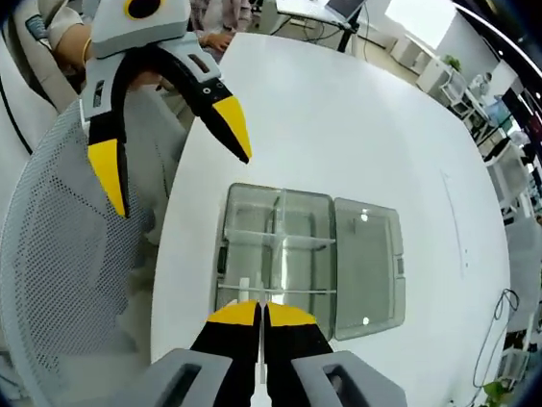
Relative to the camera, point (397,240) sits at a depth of 23.8 cm.
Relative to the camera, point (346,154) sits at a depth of 32.1 cm.
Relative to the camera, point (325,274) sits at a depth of 21.1 cm.
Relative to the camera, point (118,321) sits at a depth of 15.5 cm.
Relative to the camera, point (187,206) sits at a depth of 24.0 cm.
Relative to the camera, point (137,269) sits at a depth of 20.5 cm.
